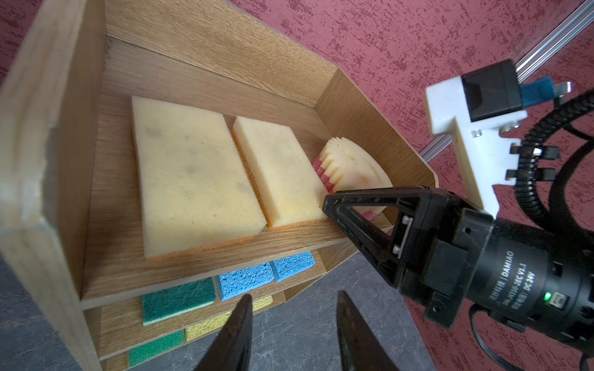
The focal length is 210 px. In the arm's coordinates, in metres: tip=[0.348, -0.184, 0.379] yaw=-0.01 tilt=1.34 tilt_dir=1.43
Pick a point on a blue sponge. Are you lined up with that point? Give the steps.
Blue sponge: pixel (236, 282)
Going straight down, the gripper lands at: (251, 335)
Offset right in the picture ≈ 0.022 m, ignoring height (the point only appears left of the landing spot because of the viewpoint)
Offset up in the picture ≈ 0.088 m
Picture right, in the arm's axes = (cos(yaw), sin(yaw)) = (cos(-0.01), sin(-0.01)) = (1.000, -0.010)
Picture up, in the arm's axes = (-sin(yaw), cos(yaw)) = (0.010, 1.000)
Move = offset right × picture right + offset up × picture up = 0.022 × (1.000, -0.010) + 0.088 × (0.010, 1.000) = (0.023, 0.088) m
Goal = tip + move = (0.348, -0.184) + (0.023, 0.088) = (0.371, -0.096) m
Distance to move = √(0.023² + 0.088²) = 0.091 m
Lined up (within 0.02 m)? 0.091 ≥ 0.02, so no
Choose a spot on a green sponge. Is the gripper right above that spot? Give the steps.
Green sponge: pixel (176, 300)
Going straight down, the gripper lands at: (251, 335)
Offset right in the picture ≈ -0.040 m
Offset up in the picture ≈ 0.055 m
Picture right, in the arm's axes = (cos(yaw), sin(yaw)) = (cos(-0.01), sin(-0.01)) = (1.000, -0.010)
Picture up, in the arm's axes = (-sin(yaw), cos(yaw)) = (0.010, 1.000)
Move = offset right × picture right + offset up × picture up = -0.040 × (1.000, -0.010) + 0.055 × (0.010, 1.000) = (-0.039, 0.055) m
Goal = tip + move = (0.348, -0.184) + (-0.039, 0.055) = (0.309, -0.129) m
Distance to move = √((-0.039)² + 0.055²) = 0.067 m
Lined up (within 0.02 m)? 0.067 ≥ 0.02, so no
